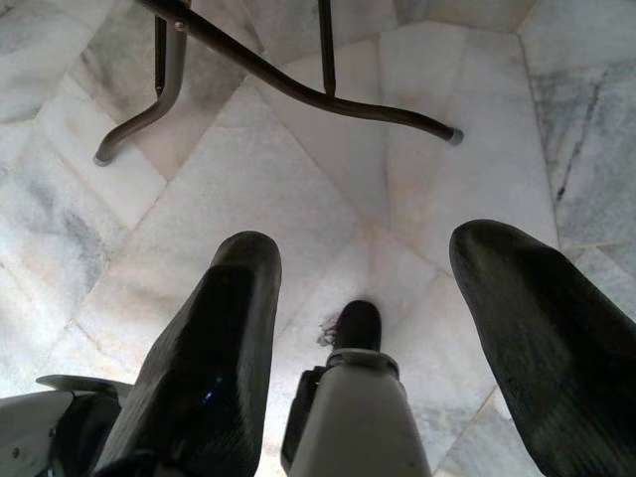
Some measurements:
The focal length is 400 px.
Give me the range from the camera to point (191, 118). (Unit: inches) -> 28.5
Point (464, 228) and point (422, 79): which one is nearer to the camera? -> point (464, 228)
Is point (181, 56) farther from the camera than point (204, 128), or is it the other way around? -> point (204, 128)
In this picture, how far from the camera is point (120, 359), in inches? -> 27.4
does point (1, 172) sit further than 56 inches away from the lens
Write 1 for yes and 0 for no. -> 0
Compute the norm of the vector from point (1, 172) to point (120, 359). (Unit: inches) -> 17.1
